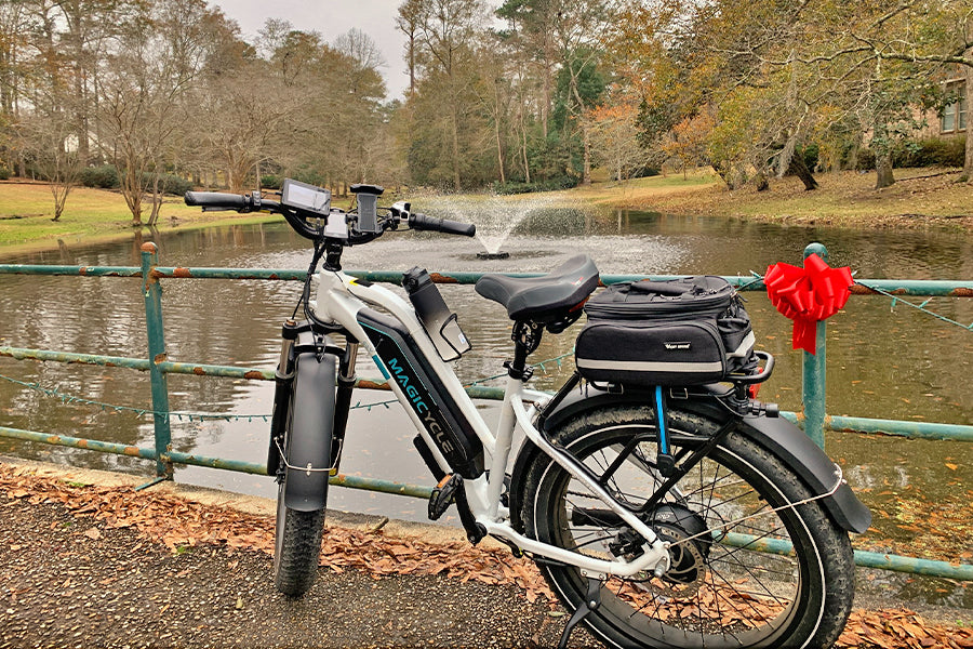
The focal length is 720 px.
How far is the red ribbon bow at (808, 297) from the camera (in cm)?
226.4
